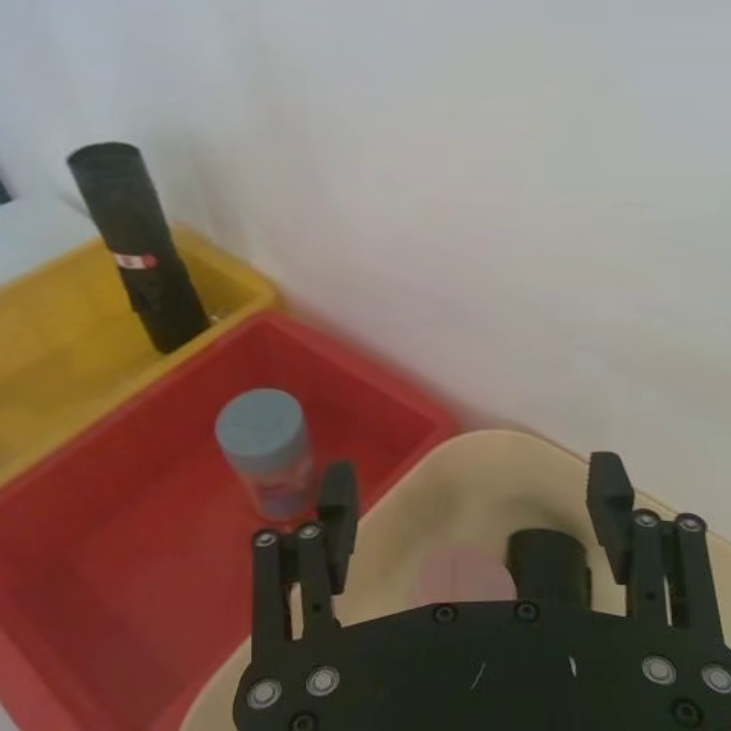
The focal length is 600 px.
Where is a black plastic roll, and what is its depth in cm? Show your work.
Position in the image: (108, 171)
Edge pixels: (115, 254), (168, 230)
Apparent size = sqrt((168 - 115)^2 + (254 - 230)^2) = 58 px
True size: about 3.9 cm
Depth = focal length * true size / apparent size = 600 * 3.9 / 58 = 40.3 cm
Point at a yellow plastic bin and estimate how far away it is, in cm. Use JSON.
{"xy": [55, 349], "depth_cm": 47.9}
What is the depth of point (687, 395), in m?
0.267
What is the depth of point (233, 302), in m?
0.468
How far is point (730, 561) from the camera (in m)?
0.296
